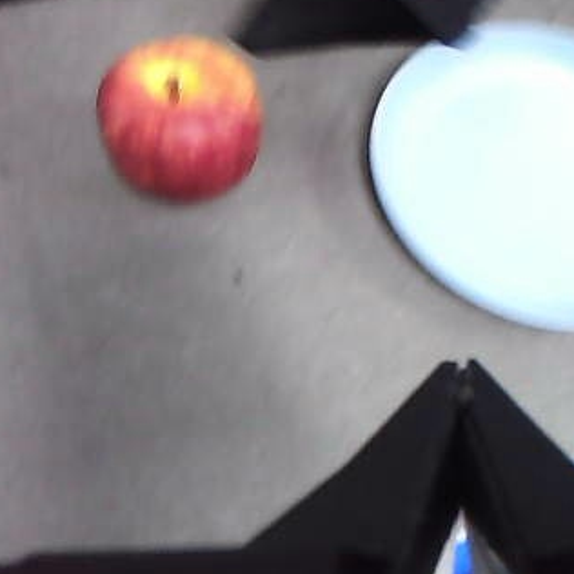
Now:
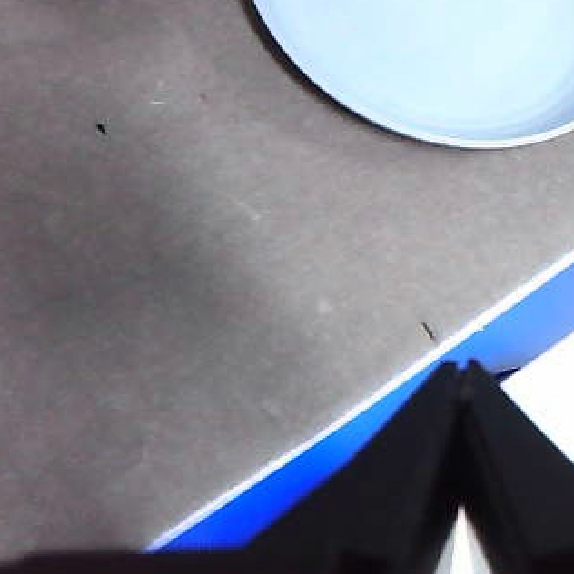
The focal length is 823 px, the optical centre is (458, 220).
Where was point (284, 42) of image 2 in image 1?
[395, 219]
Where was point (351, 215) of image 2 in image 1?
hidden
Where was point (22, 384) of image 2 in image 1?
[141, 495]
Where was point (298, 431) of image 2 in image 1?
hidden
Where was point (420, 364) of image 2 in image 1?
hidden
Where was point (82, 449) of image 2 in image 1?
hidden
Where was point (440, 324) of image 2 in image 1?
hidden
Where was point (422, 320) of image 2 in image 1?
hidden
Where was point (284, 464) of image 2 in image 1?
out of view
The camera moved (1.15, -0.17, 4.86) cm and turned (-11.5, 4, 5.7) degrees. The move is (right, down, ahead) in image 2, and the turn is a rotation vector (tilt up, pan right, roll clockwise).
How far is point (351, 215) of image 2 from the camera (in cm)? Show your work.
In image 1: hidden, so can't triangulate
Depth by eye ~ 35.2 cm
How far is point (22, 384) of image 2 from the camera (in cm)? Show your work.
In image 1: (141, 495)
Lens distortion: small
With the camera's turn undone = (141, 495) rotated by (11.5, -4, -5.7) degrees = (111, 358)
Disparity in x = 111 - 22 = 89 px
Pixels from centre = 111 - 458 = -347 px
Depth = (focal length * move right - pixels from centre * move ahead) / disparity = (823 * 1.15 - (-347) * 4.86) / 89 = (946.45 - (-1686.42)) / 89 = 2632.87 / 89 = 29.6 cm
